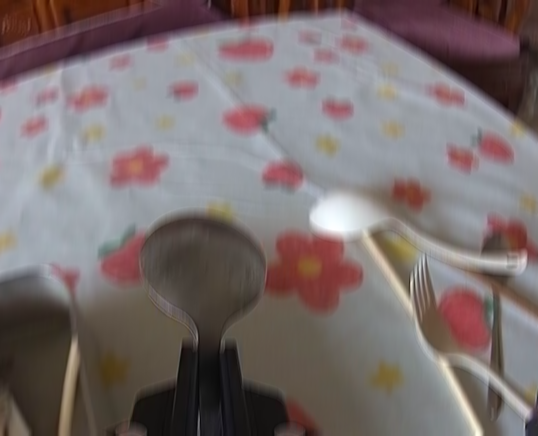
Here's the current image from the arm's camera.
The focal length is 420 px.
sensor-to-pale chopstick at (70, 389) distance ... 19.4 cm
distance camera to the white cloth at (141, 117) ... 42.4 cm
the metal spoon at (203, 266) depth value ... 14.0 cm
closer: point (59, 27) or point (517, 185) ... point (517, 185)
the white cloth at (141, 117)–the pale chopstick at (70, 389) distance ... 30.8 cm
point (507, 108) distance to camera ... 115.5 cm
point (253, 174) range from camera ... 35.7 cm
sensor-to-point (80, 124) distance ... 41.7 cm
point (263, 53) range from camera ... 54.7 cm
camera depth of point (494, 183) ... 36.7 cm
